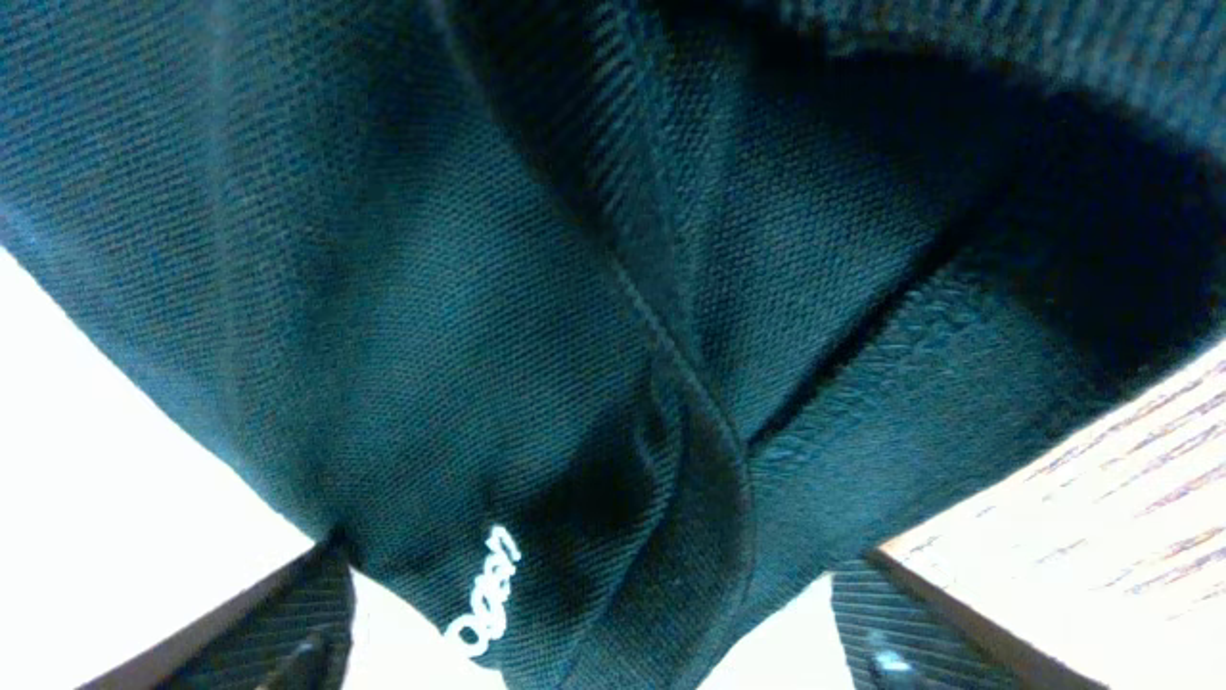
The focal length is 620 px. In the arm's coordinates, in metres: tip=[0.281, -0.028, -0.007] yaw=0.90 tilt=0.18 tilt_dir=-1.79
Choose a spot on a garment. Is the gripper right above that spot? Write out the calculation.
Garment: at (644, 280)
Going straight down, the gripper lands at: (605, 571)
Offset right in the picture ≈ 0.004 m
Offset up in the picture ≈ 0.049 m
Picture right, in the arm's axes = (cos(yaw), sin(yaw)) = (cos(0.90), sin(0.90)) = (0.622, 0.783)
Picture up, in the arm's axes = (-sin(yaw), cos(yaw)) = (-0.783, 0.622)
Move = offset right * picture right + offset up * picture up = 0.004 * (0.622, 0.783) + 0.049 * (-0.783, 0.622) = (-0.036, 0.034) m
Goal = tip + move = (0.281, -0.028) + (-0.036, 0.034) = (0.245, 0.006) m
Length of the move = sqrt((-0.036)^2 + 0.034^2) = 0.050 m
Lined up (within 0.02 m)? 0.050 >= 0.02, so no
